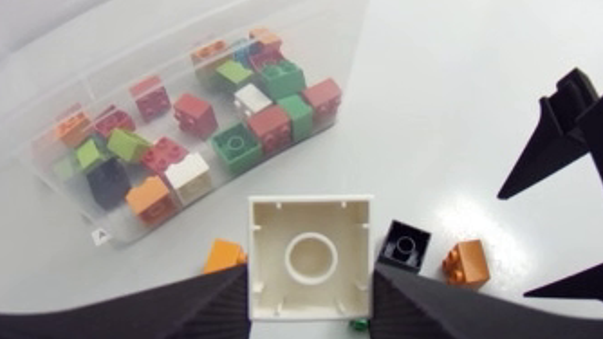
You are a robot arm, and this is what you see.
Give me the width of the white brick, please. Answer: Maybe 3.1 centimetres.
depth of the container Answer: The container sits about 30.4 centimetres away.
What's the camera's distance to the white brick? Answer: 10.7 centimetres, roughly.
